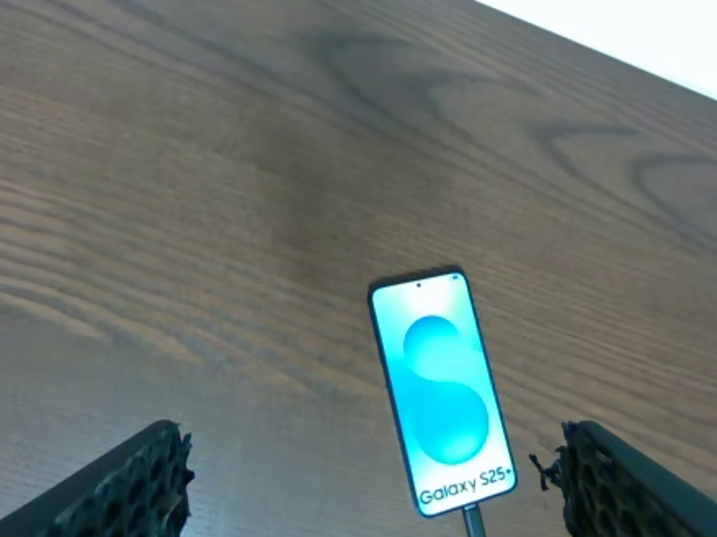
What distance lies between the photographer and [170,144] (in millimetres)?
369

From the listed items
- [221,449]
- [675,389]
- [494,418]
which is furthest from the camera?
[675,389]

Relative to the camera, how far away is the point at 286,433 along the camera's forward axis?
346 millimetres

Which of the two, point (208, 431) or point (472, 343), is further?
point (472, 343)

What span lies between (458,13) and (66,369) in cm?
40.0

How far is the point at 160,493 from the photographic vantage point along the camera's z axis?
3.64 inches

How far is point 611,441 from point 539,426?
0.328 meters

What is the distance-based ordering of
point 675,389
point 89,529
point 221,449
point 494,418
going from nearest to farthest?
point 89,529, point 221,449, point 494,418, point 675,389

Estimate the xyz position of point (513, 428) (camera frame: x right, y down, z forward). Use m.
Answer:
(0.112, 0.115, 0.379)

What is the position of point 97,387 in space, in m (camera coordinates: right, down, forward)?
(-0.160, 0.073, 0.328)

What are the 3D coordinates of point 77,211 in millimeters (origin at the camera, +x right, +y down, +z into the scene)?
(-182, -37, 347)

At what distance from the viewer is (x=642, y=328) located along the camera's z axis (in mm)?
419

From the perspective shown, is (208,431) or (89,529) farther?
(208,431)

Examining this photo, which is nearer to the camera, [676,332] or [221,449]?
[221,449]

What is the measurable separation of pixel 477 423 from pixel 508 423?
3.0 centimetres

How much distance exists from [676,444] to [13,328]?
47.4 cm

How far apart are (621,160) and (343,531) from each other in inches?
14.48

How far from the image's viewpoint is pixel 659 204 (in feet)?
1.467

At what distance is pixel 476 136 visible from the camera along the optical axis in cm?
42.2

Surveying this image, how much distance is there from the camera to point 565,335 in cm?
40.3

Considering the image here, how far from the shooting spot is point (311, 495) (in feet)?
1.119

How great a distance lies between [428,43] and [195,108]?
195mm

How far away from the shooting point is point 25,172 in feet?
1.132
